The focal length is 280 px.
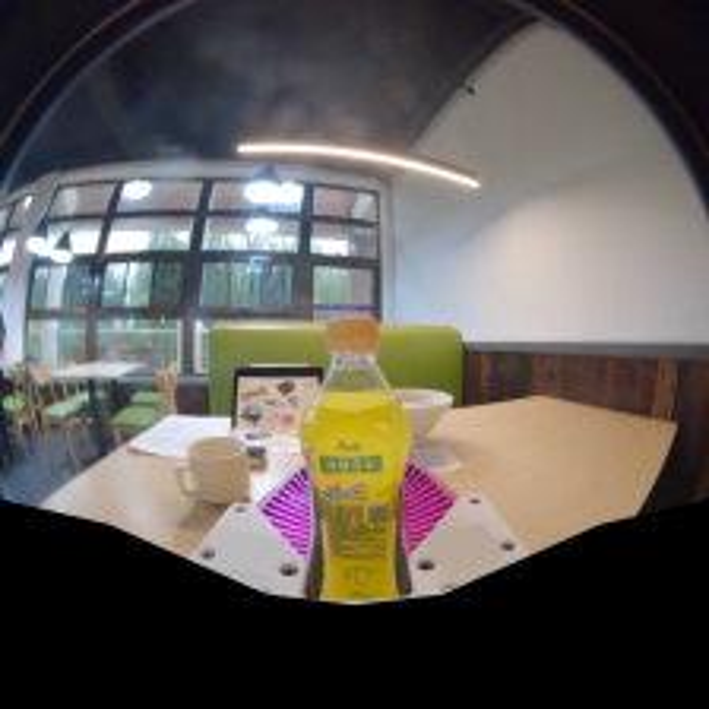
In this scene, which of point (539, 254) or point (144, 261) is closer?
point (539, 254)

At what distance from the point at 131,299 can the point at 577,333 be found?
394.8 cm

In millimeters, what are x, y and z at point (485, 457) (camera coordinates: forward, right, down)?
(451, 243, 196)

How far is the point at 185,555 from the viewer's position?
16.8 centimetres

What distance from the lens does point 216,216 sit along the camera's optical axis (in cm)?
271.6

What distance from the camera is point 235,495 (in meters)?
0.287

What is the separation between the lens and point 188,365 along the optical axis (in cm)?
270.2

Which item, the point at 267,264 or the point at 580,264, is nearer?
the point at 580,264

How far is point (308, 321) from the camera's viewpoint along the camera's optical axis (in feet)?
10.366

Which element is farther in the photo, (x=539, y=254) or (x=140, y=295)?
(x=140, y=295)

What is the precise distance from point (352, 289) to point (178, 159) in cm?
300.0

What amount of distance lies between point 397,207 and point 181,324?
9.261ft

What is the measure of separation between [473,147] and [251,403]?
204.2 cm

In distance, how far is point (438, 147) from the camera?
5.991 feet

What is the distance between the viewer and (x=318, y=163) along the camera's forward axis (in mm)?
2818

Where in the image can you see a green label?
(349, 463)

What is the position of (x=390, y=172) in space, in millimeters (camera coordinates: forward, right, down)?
(2966, 442, -2304)

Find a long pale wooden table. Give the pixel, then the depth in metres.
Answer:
[571, 444], 0.430 metres

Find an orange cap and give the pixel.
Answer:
[356,330]

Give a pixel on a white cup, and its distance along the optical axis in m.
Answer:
(219,466), 0.275 m

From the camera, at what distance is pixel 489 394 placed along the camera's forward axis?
1.294 metres

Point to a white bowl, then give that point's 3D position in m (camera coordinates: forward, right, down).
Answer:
[422, 413], at (0.479, 0.119, 0.108)
